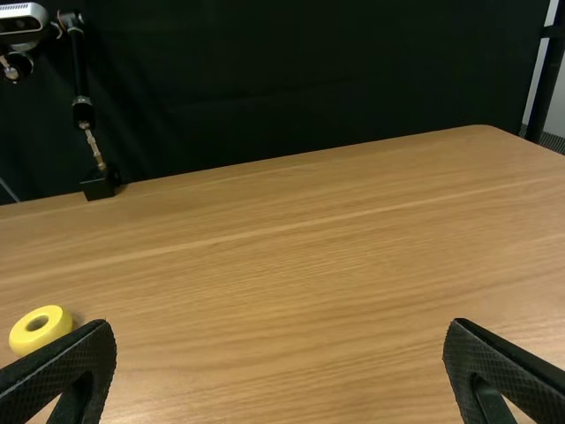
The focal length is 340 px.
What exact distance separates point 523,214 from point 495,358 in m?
0.395

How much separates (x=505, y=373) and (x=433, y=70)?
2.520 ft

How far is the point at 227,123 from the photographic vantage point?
0.721 metres

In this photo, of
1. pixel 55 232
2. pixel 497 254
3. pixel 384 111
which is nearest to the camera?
pixel 497 254

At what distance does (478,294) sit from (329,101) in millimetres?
525

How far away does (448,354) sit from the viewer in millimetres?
91

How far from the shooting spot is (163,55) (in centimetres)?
64.8

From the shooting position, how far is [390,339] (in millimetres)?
268

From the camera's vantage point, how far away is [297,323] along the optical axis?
294 mm

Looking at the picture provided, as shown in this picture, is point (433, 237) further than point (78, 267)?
No

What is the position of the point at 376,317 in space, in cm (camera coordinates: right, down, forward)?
(8.4, 8.8, 28.8)

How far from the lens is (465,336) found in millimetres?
83

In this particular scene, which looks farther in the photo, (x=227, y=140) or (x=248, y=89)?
(x=227, y=140)

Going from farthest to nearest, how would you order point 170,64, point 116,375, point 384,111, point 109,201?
1. point 384,111
2. point 170,64
3. point 109,201
4. point 116,375

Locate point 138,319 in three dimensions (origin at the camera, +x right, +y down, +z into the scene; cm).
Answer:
(-13.1, 10.0, 32.2)

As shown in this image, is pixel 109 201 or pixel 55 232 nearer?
pixel 55 232

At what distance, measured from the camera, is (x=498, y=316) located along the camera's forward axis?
273mm

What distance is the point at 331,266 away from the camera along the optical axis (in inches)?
13.86

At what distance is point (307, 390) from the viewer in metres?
0.241

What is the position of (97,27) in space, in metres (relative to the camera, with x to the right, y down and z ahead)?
(-0.326, -0.338, 0.616)

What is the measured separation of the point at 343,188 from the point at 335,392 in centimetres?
30.8

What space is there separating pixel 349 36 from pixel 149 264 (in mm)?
561

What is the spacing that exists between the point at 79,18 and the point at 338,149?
51.9 centimetres
